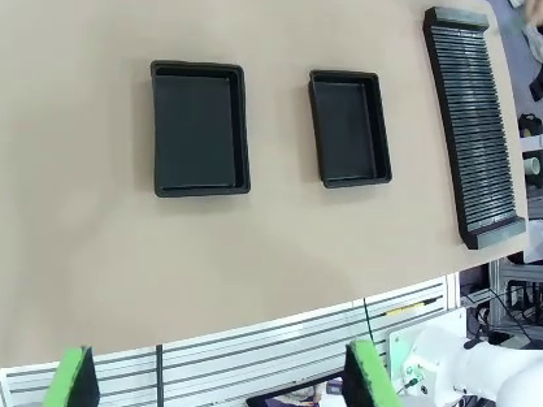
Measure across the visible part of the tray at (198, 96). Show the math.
Physical size ≈ 12.7 cm
Opposite edges: (157, 129), (245, 126)
Size in pixels = √((245 - 157)² + (129 - 126)²) = 88 px
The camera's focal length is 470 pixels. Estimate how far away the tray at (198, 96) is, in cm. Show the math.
Depth = focal length · physical size / size in pixels = 470 · 12.7 / 88 = 67.8 cm
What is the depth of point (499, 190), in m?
0.865
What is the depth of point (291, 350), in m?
0.869
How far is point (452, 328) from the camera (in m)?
0.988
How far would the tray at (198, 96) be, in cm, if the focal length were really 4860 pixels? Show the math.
Depth = focal length · physical size / size in pixels = 4860 · 12.7 / 88 = 701.4 cm
